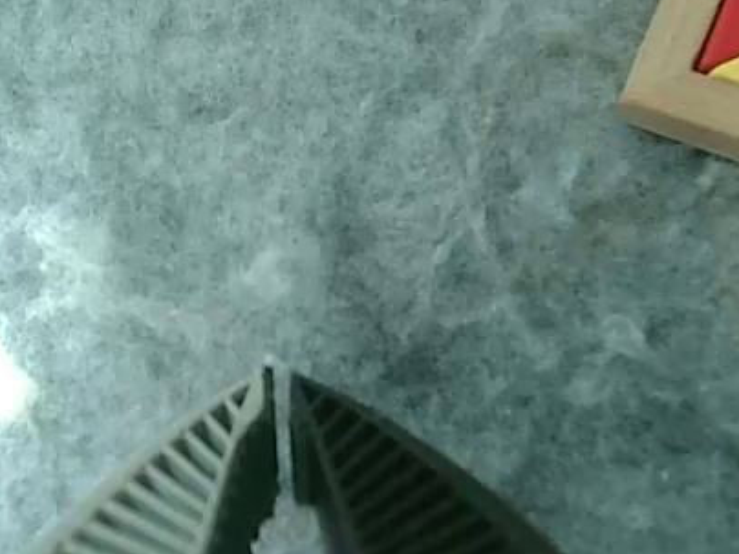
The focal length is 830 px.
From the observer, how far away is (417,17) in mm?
153

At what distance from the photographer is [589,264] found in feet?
0.441

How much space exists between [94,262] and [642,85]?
10.2 centimetres

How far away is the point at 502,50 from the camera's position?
0.489ft

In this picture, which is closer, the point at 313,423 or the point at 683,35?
the point at 313,423

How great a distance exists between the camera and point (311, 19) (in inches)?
6.12

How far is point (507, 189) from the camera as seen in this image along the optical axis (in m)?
0.140

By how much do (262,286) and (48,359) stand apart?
4.2 cm

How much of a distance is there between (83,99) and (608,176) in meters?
0.099

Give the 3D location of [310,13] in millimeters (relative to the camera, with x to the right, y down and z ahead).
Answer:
(-11, -50, 156)

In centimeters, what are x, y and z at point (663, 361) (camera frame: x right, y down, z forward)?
(4.7, 1.3, 13.4)

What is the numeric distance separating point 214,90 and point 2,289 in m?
0.055

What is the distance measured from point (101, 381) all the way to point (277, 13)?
76 mm

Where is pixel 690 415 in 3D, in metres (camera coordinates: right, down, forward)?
(0.050, 0.022, 0.133)

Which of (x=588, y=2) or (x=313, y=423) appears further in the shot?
(x=588, y=2)

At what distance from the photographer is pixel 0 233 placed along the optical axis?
0.515 feet

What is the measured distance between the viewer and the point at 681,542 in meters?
0.131

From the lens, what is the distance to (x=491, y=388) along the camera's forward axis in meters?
0.136

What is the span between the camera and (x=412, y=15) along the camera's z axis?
0.502ft

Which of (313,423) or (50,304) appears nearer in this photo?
(313,423)

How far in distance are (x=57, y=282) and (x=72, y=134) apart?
29 millimetres
